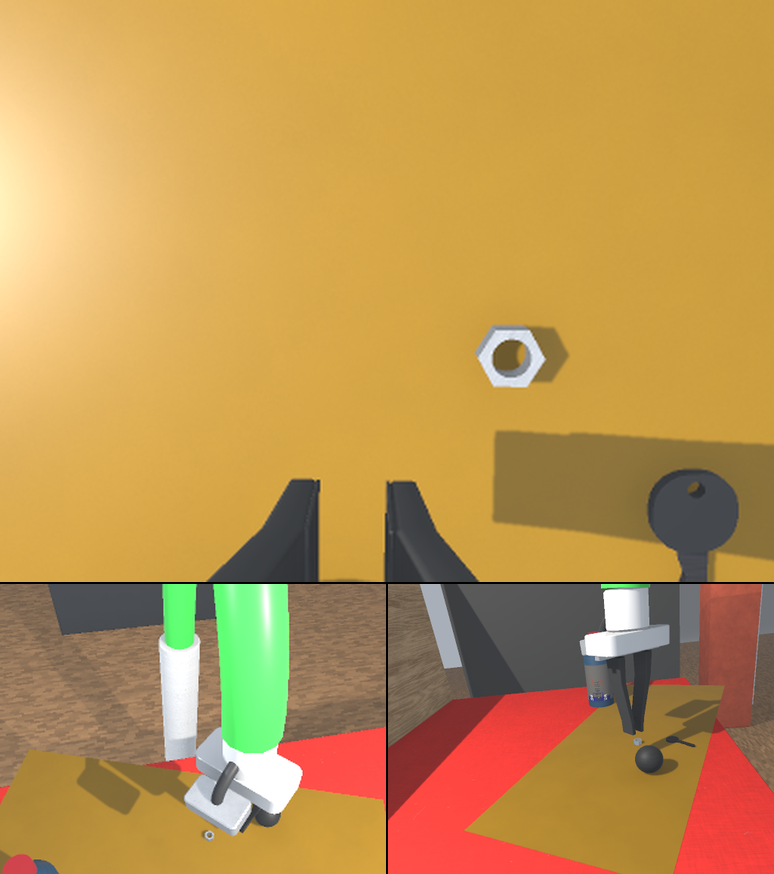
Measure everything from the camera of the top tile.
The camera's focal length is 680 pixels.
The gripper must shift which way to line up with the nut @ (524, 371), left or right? right
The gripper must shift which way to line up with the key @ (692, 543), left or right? right
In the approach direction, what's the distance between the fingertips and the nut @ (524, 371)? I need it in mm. roughly 35 millimeters
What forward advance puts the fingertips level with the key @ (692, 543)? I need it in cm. roughly 3.6 centimeters
